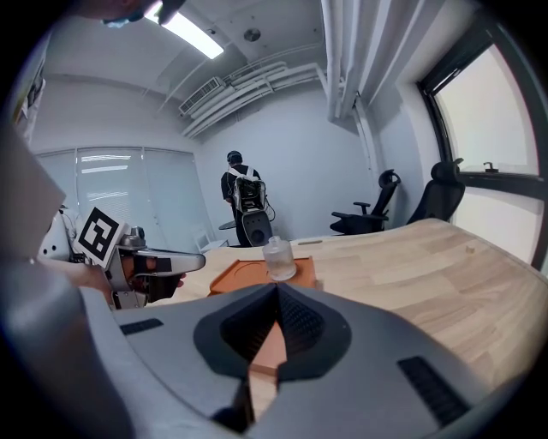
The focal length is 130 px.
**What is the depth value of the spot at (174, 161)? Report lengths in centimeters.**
That's 192.9 cm.

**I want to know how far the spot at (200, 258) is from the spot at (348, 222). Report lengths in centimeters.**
Roughly 144.7 cm.

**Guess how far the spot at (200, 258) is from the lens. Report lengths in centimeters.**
Around 17.9 cm.

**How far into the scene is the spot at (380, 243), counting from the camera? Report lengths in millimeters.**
It's 413 mm away.

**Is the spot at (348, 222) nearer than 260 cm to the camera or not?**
Yes

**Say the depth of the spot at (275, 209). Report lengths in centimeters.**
Roughly 224.3 cm from the viewpoint.

